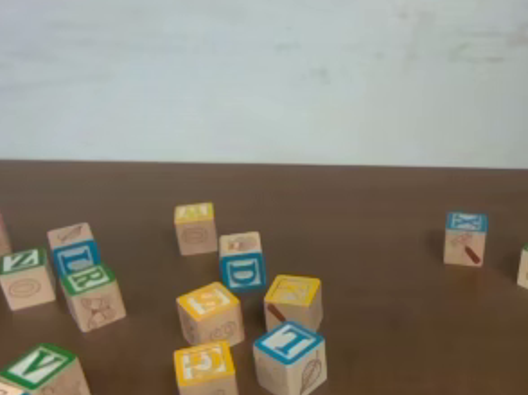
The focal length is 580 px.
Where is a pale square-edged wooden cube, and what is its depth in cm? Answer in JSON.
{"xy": [205, 368], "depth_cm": 31.5}
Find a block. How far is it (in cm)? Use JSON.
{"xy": [290, 352], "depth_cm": 32.5}
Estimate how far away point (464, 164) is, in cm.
62.2
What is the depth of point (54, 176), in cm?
62.1
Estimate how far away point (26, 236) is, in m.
0.508
